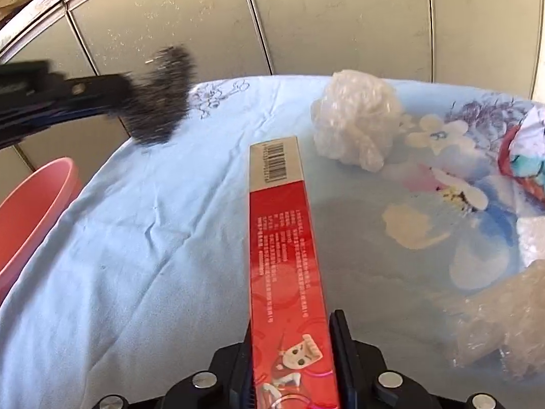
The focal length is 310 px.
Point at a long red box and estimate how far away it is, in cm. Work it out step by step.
Location: (285, 271)
Edge pixels: (249, 311), (325, 305)
Size in the image = √((325 − 249)² + (311 − 305)²) = 76 px
Real size ≈ 2.3 cm
Depth = focal length × real size / size in the image = 310 × 2.3 / 76 = 9.4 cm
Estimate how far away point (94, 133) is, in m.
0.676
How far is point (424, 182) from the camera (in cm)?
18.2
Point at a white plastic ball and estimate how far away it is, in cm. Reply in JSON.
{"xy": [356, 118], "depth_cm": 17.0}
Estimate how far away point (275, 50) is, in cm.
59.9
